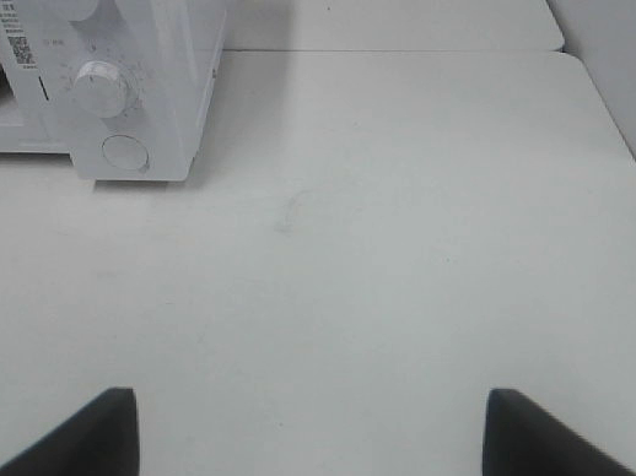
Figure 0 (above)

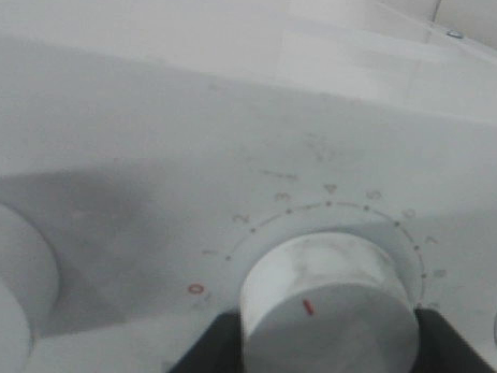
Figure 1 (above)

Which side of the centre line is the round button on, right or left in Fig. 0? left
